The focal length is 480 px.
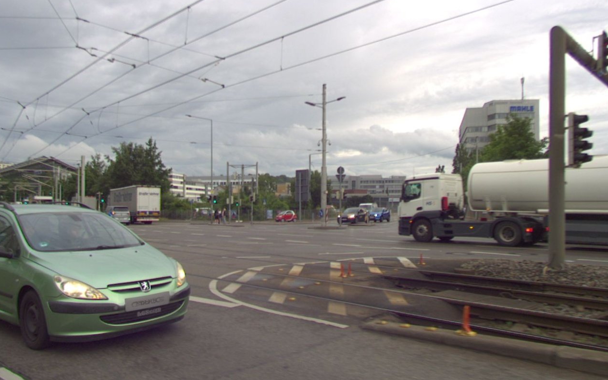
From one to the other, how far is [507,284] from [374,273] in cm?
289

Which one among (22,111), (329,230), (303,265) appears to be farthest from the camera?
(329,230)

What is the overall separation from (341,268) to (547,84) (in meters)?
6.40

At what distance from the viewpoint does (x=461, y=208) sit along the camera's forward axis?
20963 millimetres

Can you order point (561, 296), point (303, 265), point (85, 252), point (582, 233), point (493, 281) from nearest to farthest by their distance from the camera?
1. point (85, 252)
2. point (561, 296)
3. point (493, 281)
4. point (303, 265)
5. point (582, 233)

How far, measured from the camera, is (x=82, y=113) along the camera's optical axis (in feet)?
86.5

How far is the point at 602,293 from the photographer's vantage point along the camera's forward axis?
9.34m

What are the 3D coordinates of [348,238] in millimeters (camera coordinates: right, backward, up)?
(2405, -26758, -2598)

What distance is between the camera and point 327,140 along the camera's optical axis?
1442 inches

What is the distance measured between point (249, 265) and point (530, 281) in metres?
6.82

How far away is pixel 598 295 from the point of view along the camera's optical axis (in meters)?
9.36

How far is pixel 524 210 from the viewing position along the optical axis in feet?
63.9

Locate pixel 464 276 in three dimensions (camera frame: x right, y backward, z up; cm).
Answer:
(376, -1165, -200)

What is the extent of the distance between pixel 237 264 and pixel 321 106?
25008 mm

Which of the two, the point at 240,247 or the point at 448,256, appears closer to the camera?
the point at 448,256

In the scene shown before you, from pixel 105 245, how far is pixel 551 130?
976 centimetres

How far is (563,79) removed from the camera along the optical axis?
36.7 feet

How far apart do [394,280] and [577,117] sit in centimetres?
519

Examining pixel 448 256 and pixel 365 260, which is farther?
pixel 448 256

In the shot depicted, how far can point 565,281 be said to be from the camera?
10.3 meters

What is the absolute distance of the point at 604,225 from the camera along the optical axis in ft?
57.0

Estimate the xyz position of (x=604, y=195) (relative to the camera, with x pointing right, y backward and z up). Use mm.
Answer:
(10278, -17367, -203)

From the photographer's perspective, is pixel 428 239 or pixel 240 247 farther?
pixel 428 239
